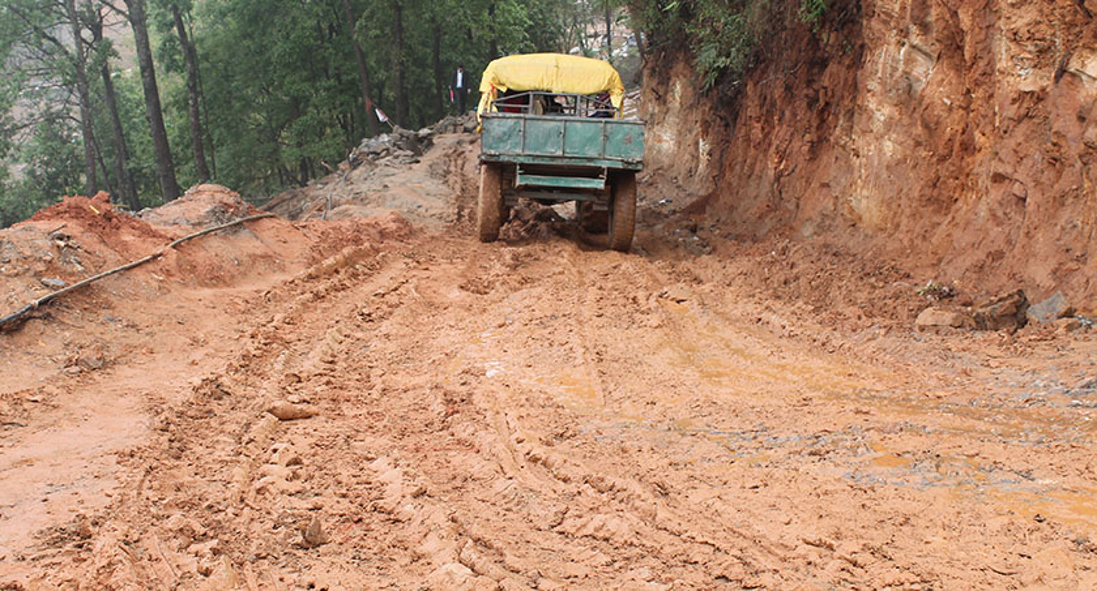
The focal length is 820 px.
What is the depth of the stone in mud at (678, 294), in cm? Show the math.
Edges: (662, 289), (693, 297)
True size ~ 35.9 cm
Size in pixels = sqrt((693 - 662)**2 + (297 - 289)**2) = 32 px
Depth = focal length * true size / size in pixels = 820 * 35.9 / 32 = 919.9 cm
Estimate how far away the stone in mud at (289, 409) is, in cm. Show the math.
Edges: (267, 409), (317, 415)
True size ~ 33.6 cm
Size in pixels = sqrt((317 - 267)**2 + (415 - 409)**2) = 50 px
Depth = focal length * true size / size in pixels = 820 * 33.6 / 50 = 551.0 cm
